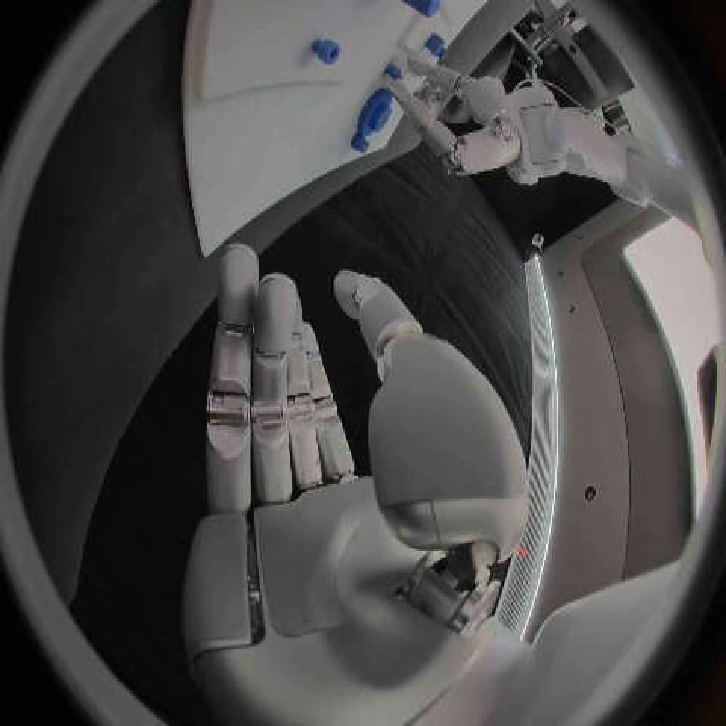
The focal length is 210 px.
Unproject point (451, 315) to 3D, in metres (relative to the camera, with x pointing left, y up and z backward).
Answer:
(-0.500, 0.200, -1.030)

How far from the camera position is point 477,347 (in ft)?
3.575

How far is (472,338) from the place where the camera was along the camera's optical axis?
3.552 feet

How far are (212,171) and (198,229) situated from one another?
41mm

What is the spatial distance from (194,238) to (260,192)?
72 millimetres

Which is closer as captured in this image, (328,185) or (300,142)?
(300,142)

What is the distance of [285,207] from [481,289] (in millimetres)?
1412

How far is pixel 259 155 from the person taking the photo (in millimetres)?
121

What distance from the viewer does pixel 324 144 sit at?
0.602 feet

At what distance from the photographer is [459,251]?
1.211m

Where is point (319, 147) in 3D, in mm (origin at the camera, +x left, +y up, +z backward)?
(45, 196, -181)

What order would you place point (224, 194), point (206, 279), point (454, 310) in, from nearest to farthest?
1. point (224, 194)
2. point (206, 279)
3. point (454, 310)

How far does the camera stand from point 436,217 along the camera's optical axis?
118.1 cm

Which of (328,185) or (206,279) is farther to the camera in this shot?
(328,185)

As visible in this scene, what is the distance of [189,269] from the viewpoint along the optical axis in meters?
0.144

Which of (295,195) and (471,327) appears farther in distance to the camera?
(471,327)

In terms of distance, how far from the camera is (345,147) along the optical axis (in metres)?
0.226

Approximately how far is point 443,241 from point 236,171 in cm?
131.6

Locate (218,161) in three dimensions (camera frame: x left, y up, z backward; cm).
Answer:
(9.5, 10.8, -9.1)

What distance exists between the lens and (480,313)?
1.175 metres

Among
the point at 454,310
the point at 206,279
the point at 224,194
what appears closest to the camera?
the point at 224,194

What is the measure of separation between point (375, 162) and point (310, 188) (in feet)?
0.735

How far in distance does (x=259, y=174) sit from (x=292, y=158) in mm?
43
